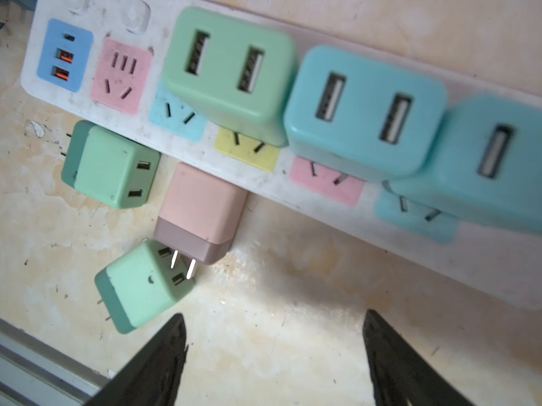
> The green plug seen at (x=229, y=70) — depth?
2.6 inches
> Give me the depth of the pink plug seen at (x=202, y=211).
4.9 inches
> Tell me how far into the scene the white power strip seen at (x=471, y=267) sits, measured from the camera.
3.8 inches
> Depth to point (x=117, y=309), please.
5.5 inches
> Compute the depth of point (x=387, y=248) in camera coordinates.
4.1 inches
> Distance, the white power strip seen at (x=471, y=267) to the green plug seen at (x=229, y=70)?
4.7 inches
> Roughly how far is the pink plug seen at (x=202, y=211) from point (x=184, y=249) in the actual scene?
0.9 inches
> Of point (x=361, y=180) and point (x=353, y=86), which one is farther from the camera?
point (x=361, y=180)
